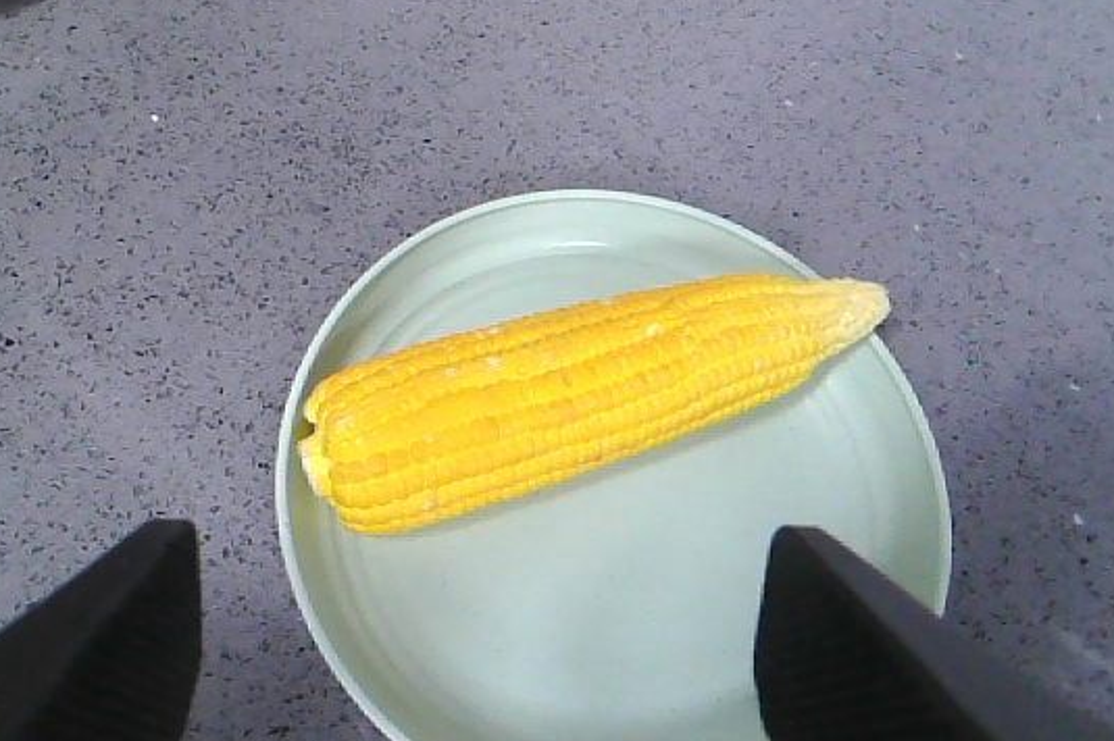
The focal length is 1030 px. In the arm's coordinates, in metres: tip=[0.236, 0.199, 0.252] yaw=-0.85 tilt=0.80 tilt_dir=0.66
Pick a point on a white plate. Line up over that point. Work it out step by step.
White plate: pixel (546, 644)
Going straight down, the gripper lands at: (428, 712)
Gap right in the image ≈ 0.033 m
Gap up in the image ≈ 0.019 m
Image right, in the arm's axes = (cos(yaw), sin(yaw)) = (cos(-0.85), sin(-0.85)) = (0.660, -0.751)
Image up, in the arm's axes = (-sin(yaw), cos(yaw)) = (0.751, 0.660)
Move = gap right · image right + gap up · image up = 0.033 · (0.660, -0.751) + 0.019 · (0.751, 0.660) = (0.036, -0.012) m
New position = tip + move = (0.236, 0.199) + (0.036, -0.012) = (0.272, 0.187) m
Distance to move = √(0.036² + (-0.012)²) = 0.038 m
Already lined up (within 0.02 m)? 0.038 ≥ 0.02, so no
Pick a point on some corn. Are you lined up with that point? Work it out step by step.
Corn: pixel (454, 425)
Going straight down, the gripper lands at: (428, 712)
Gap right in the image ≈ 0.003 m
Gap up in the image ≈ 0.069 m
Image right, in the arm's axes = (cos(yaw), sin(yaw)) = (cos(-0.85), sin(-0.85)) = (0.660, -0.751)
Image up, in the arm's axes = (-sin(yaw), cos(yaw)) = (0.751, 0.660)
Move = gap right · image right + gap up · image up = 0.003 · (0.660, -0.751) + 0.069 · (0.751, 0.660) = (0.054, 0.043) m
New position = tip + move = (0.236, 0.199) + (0.054, 0.043) = (0.290, 0.242) m
Distance to move = √(0.054² + 0.043²) = 0.069 m
Lined up (within 0.02 m)? 0.069 ≥ 0.02, so no
